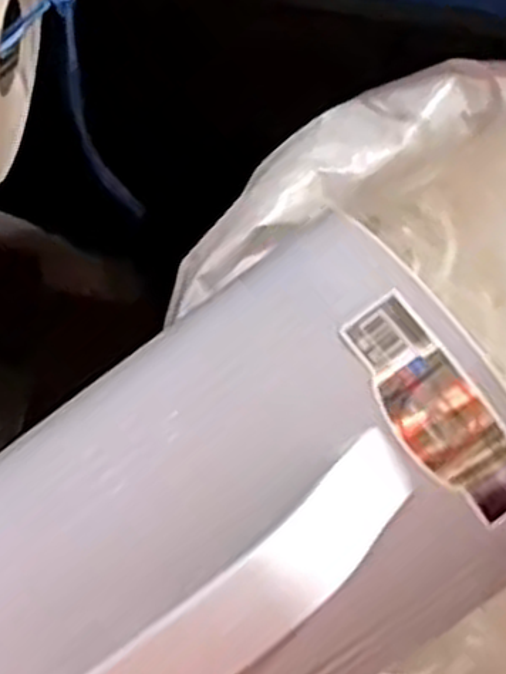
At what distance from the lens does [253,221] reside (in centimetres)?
49.0

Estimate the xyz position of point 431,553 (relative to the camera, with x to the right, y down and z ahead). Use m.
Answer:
(0.061, 0.074, 0.362)

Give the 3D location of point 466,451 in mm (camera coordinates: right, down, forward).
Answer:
(80, 43, 396)

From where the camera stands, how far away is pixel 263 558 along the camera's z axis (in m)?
0.30

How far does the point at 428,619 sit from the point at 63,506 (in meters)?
0.14

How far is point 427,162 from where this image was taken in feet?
1.73

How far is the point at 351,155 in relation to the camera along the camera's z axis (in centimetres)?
50.4

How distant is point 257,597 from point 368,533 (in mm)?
50

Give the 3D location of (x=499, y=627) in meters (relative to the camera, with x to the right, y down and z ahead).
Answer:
(0.114, 0.135, 0.496)

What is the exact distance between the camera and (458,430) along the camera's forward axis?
0.40 meters

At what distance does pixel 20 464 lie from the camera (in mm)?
397

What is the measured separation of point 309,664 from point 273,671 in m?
0.01

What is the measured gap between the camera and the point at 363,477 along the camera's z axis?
0.34m

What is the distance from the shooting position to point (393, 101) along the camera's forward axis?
1.696 ft

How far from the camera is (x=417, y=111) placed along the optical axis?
50.8 cm

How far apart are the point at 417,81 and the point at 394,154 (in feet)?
0.14
